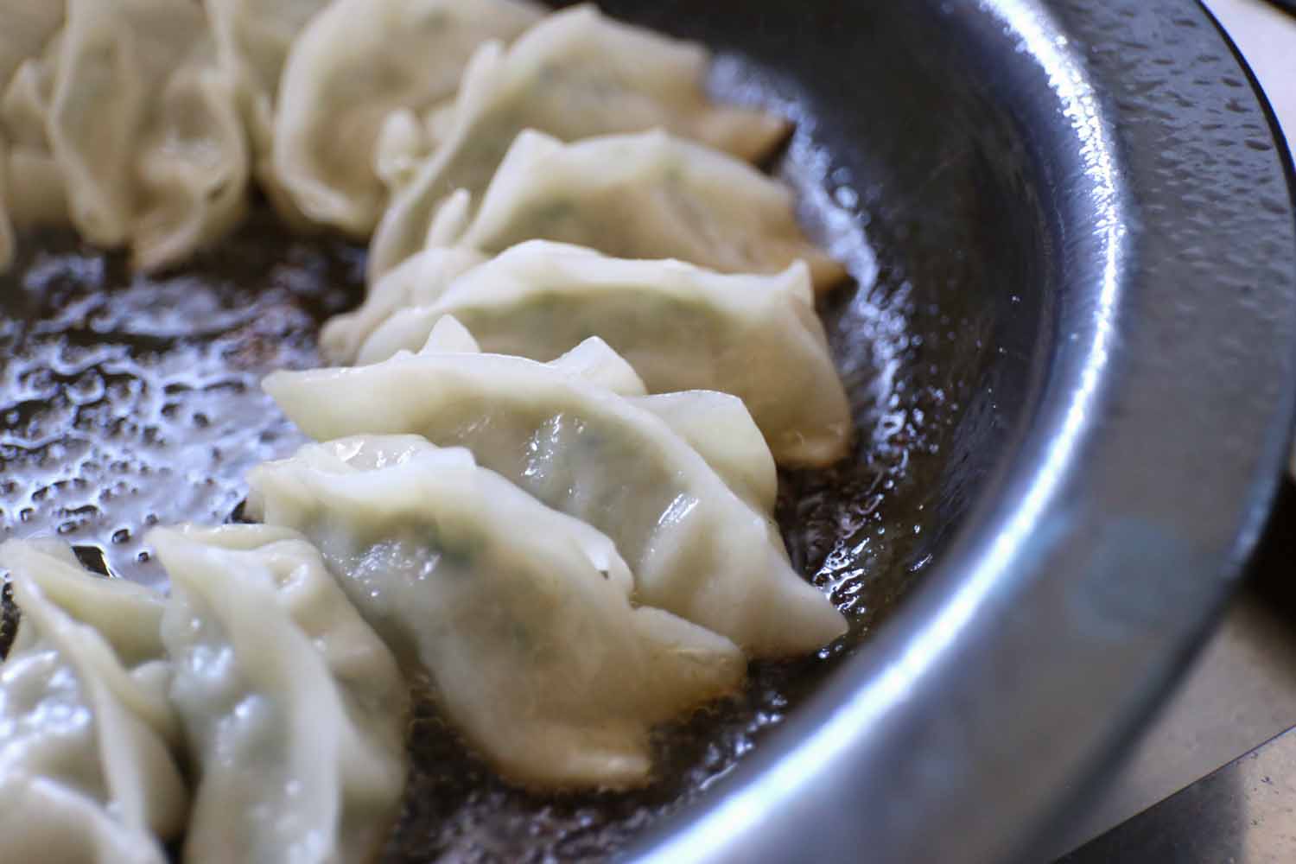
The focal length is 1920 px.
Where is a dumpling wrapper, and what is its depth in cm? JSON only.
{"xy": [599, 470], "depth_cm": 24.6}
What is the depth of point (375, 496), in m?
0.237
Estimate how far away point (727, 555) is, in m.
0.241
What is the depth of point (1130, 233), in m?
0.229
